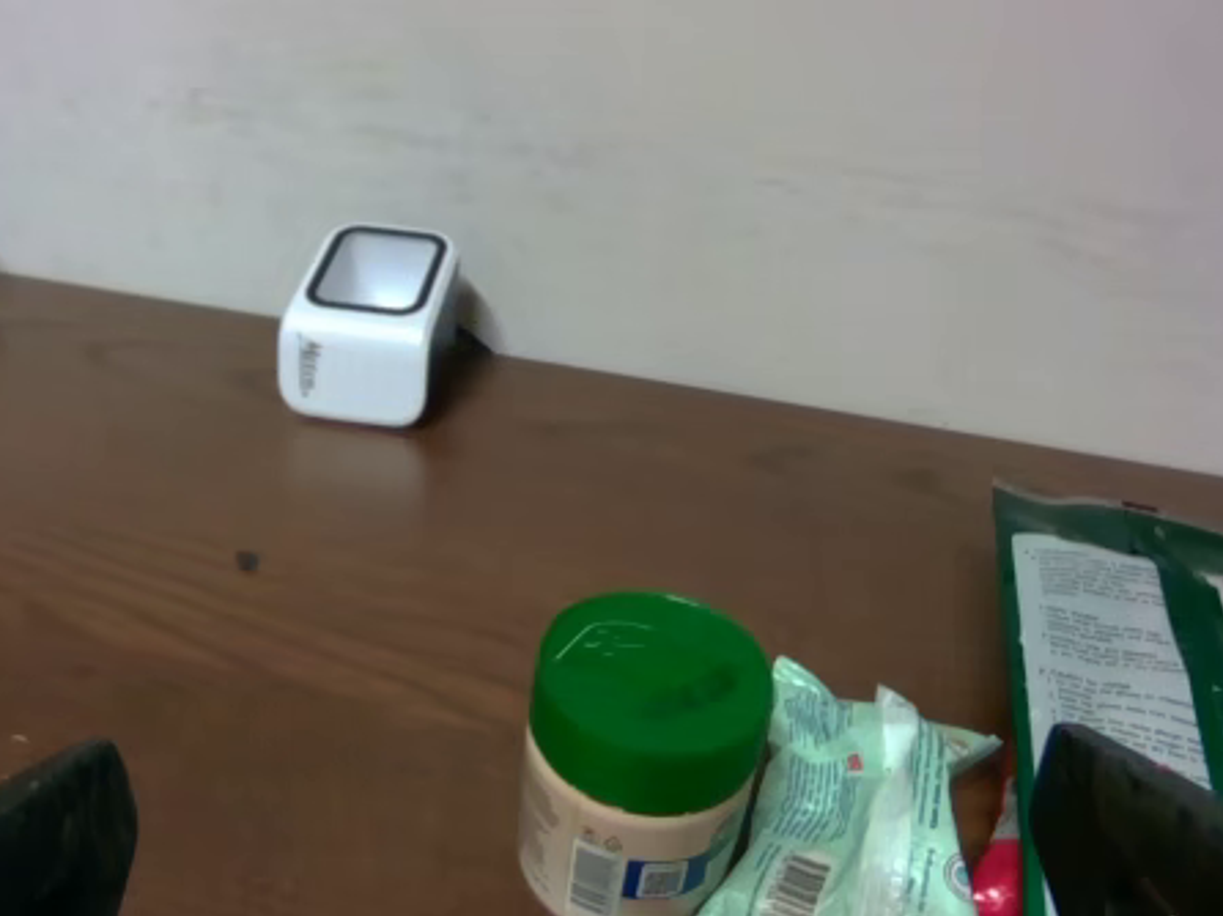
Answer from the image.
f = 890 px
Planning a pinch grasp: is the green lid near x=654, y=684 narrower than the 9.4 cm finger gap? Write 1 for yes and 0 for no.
1
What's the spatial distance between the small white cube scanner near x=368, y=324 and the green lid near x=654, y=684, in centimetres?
33.4
